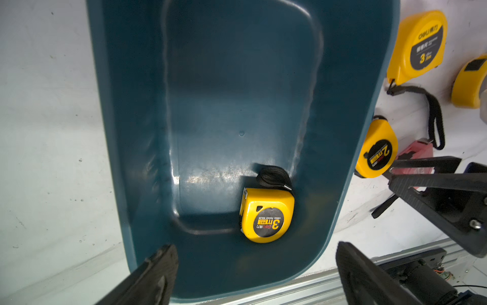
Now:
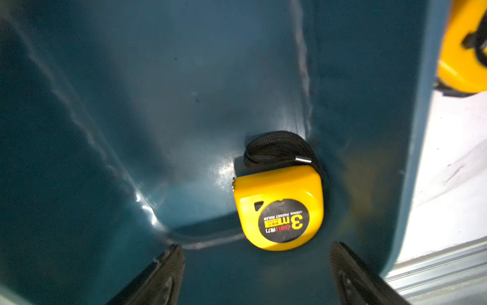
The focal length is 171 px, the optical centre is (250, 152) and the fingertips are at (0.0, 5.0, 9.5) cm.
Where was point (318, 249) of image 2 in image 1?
[280, 245]
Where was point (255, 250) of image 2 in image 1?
[241, 240]
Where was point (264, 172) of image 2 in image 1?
[265, 189]
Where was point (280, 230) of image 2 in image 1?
[265, 228]
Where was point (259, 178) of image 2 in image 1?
[262, 192]
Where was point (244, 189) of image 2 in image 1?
[254, 196]
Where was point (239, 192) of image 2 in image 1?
[251, 197]
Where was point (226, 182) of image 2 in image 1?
[236, 189]
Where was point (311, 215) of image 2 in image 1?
[284, 221]
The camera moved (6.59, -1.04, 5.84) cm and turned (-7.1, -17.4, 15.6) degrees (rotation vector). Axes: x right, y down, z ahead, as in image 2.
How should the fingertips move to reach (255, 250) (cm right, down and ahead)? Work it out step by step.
Same point in image 1: (241, 240)
Lens distortion: small
With the camera's turn undone = (241, 240) rotated by (7.1, 17.4, -15.6) degrees = (314, 211)
Parallax in x = 314 − 255 = 59 px
Pixels from centre = 314 − 250 = 64 px
Depth = (focal length × move right − pixels from centre × move ahead) / parallax = (171 × 6.59 − 64 × 5.84) / 59 = (1126.89 − 373.76) / 59 = 753.13 / 59 = 12.8 cm
Right of the camera ≈ 0.4 cm
Down from the camera ≈ 6.8 cm
From the fingertips = (right, down, depth) − fingertips = (0.4, 6.8, 12.8) − (0.0, 5.0, 9.5) = (0.4, 1.8, 3.3) cm
Between the fingers? no
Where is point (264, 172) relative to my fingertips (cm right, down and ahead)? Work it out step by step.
Same point in image 1: (265, 189)
Lens distortion: small
With the camera's turn undone = (265, 189) rotated by (7.1, 17.4, -15.6) degrees = (327, 156)
Parallax in x = 327 − 264 = 63 px
Pixels from centre = 327 − 250 = 77 px
Depth = (focal length × move right − pixels from centre × move ahead) / parallax = (171 × 6.59 − 77 × 5.84) / 63 = (1126.89 − 449.68) / 63 = 677.21 / 63 = 10.7 cm
Right of the camera = (x − centre x) × depth / focal length = (264 − 250) × 10.7 / 171 = 0.9 cm
Down from the camera = (y − centre y) × depth / focal length = (172 − 152) × 10.7 / 171 = 1.3 cm
From the fingertips = (right, down, depth) − fingertips = (0.9, 1.3, 10.7) − (0.0, 5.0, 9.5) = (0.9, -3.7, 1.2) cm
Between the fingers? no
